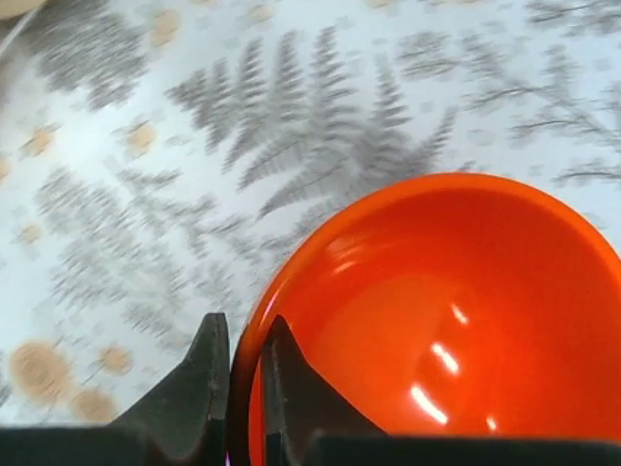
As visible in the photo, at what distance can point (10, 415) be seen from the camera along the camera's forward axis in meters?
0.346

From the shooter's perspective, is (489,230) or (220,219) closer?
(489,230)

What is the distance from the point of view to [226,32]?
291 millimetres

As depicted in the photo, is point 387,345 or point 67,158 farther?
point 67,158

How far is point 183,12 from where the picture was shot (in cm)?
29.2

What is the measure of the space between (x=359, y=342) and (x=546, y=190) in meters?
0.154

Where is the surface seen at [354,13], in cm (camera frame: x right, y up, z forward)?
(2.0, 10.6, 28.3)

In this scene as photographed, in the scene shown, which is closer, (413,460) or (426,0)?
(413,460)

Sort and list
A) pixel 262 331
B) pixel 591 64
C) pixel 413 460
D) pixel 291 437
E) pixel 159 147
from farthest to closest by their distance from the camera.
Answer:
pixel 159 147, pixel 591 64, pixel 262 331, pixel 291 437, pixel 413 460

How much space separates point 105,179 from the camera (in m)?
0.312

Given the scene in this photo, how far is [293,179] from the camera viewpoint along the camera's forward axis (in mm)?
300

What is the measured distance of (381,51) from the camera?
0.285 meters

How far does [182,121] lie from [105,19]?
0.068 m

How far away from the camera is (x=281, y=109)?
29.5 centimetres

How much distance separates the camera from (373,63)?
0.938 feet

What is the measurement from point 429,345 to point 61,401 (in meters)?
0.256

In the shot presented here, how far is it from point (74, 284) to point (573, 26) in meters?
0.291

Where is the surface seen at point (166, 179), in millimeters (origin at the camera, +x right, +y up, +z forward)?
(-79, 29, 308)

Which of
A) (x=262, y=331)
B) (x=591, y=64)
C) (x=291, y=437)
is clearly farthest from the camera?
(x=591, y=64)

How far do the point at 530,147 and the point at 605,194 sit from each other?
42mm

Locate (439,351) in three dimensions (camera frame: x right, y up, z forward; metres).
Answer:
(0.041, -0.038, 0.187)

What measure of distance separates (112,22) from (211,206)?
0.361 ft

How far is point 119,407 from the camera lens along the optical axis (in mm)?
335
